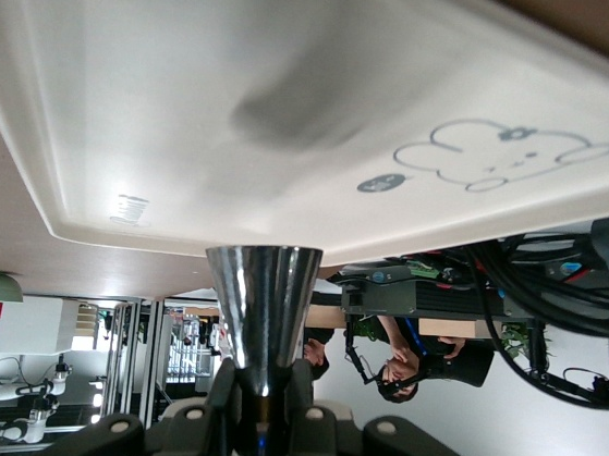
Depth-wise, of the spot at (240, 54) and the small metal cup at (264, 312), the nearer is the spot at (240, 54).
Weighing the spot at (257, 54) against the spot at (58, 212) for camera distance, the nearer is the spot at (257, 54).
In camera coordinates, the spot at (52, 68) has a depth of 0.11 meters.
